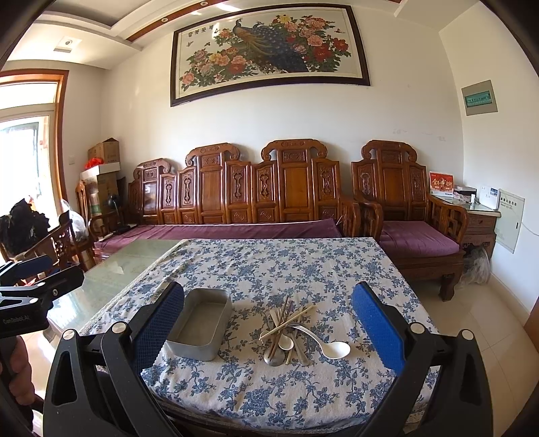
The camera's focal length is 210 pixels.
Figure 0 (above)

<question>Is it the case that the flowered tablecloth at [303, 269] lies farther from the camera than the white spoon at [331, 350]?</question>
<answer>yes</answer>
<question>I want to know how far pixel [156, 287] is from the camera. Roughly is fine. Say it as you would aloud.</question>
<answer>six hundred forty-one millimetres</answer>
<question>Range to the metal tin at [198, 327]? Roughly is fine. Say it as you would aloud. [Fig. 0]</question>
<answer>four hundred seventy millimetres</answer>
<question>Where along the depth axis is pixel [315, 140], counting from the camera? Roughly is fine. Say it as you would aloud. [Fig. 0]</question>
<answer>one thousand five hundred eleven millimetres</answer>
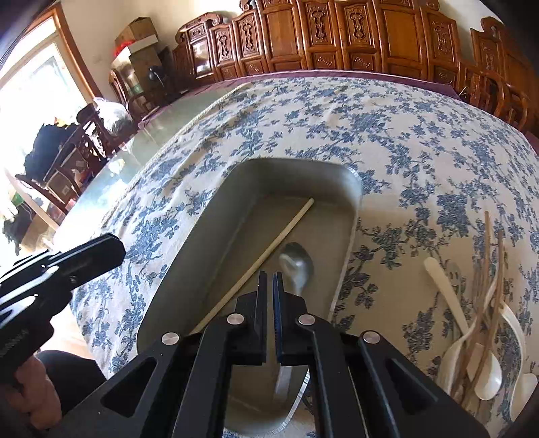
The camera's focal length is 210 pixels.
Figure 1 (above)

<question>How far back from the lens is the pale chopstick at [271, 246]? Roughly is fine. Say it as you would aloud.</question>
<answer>one hundred ninety-eight millimetres</answer>
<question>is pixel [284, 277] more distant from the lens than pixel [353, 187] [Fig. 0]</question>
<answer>no</answer>
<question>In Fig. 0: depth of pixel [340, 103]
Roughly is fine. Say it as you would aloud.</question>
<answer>one thousand four hundred seven millimetres</answer>
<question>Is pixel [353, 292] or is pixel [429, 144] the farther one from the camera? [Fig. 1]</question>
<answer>pixel [429, 144]</answer>
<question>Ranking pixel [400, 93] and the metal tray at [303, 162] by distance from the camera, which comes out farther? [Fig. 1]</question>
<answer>pixel [400, 93]</answer>
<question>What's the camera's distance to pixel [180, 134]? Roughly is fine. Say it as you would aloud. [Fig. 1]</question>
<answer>four hundred forty-six millimetres</answer>
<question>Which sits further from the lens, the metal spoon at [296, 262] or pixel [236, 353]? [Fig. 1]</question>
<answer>the metal spoon at [296, 262]</answer>
